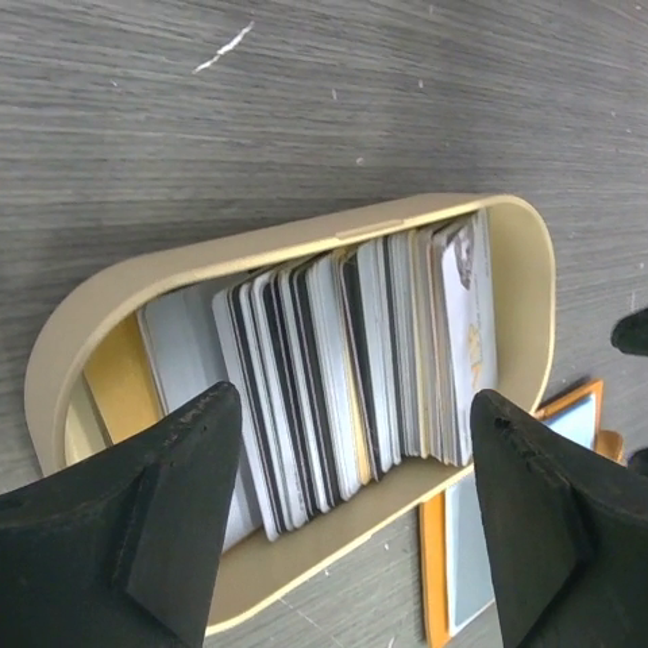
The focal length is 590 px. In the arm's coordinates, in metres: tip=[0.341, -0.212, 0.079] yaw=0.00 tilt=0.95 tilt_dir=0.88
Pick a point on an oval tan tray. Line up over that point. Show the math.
Oval tan tray: pixel (265, 567)
Going straight down, the gripper lands at: (278, 370)
Offset right in the picture: about -0.009 m
Offset up in the picture: about -0.061 m
Picture right, in the arm's axes = (cos(yaw), sin(yaw)) = (cos(0.00), sin(0.00)) = (1.000, 0.000)
Picture up, in the arm's axes = (-sin(yaw), cos(yaw)) = (0.000, 1.000)
Move = offset right * picture right + offset up * picture up = -0.009 * (1.000, 0.000) + (-0.061) * (0.000, 1.000) = (-0.009, -0.061) m
New position = tip + move = (0.341, -0.212) + (-0.009, -0.061) = (0.332, -0.273) m
Distance to move = sqrt((-0.009)^2 + (-0.061)^2) = 0.062 m
Lined up before the move (within 0.02 m)? 0.062 >= 0.02, so no
